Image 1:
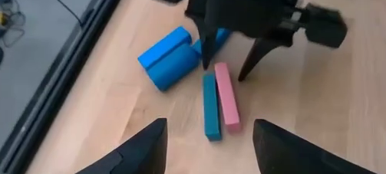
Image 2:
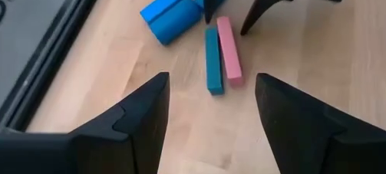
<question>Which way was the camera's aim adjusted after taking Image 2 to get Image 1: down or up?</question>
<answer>up</answer>
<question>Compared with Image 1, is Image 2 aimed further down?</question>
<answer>yes</answer>
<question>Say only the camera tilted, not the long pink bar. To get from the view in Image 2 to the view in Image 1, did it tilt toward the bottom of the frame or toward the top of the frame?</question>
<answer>toward the top of the frame</answer>
